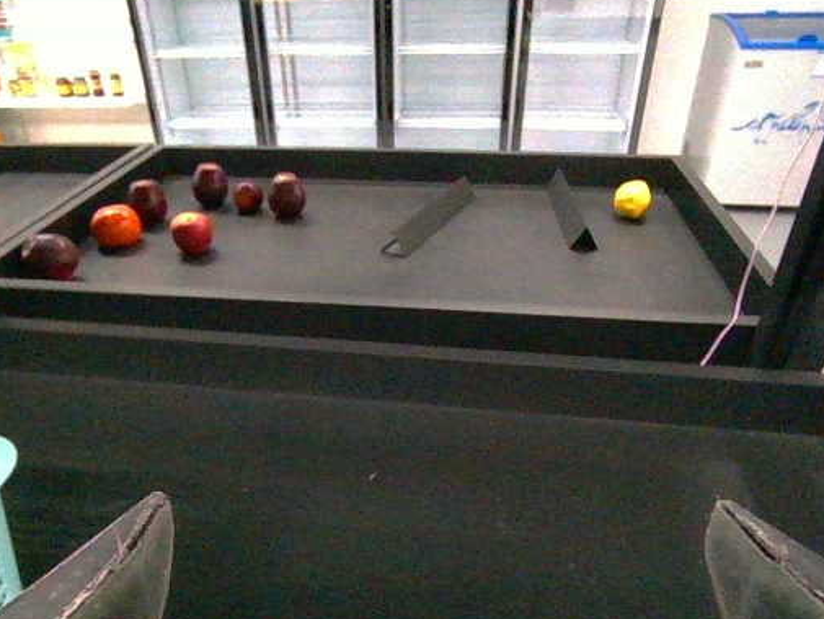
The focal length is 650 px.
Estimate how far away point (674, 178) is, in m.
1.394
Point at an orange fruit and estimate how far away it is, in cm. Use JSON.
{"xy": [116, 224], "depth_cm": 120.2}
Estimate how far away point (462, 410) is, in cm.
81.4
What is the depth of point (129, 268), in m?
1.142
